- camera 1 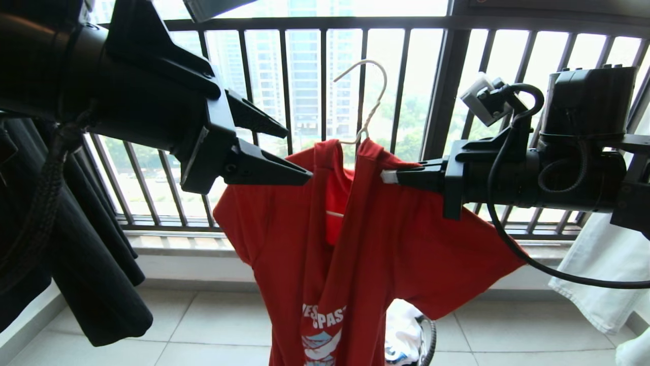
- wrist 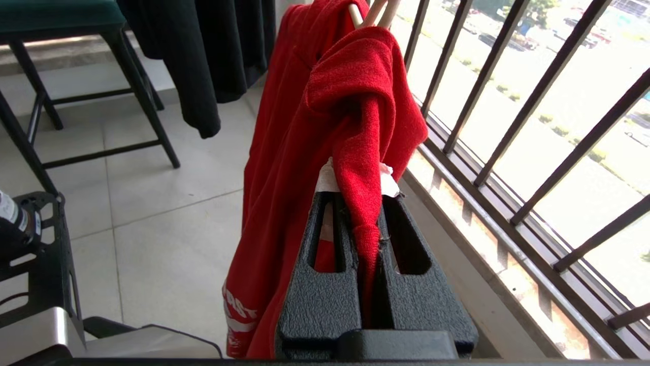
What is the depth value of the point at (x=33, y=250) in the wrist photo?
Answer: 53.7 centimeters
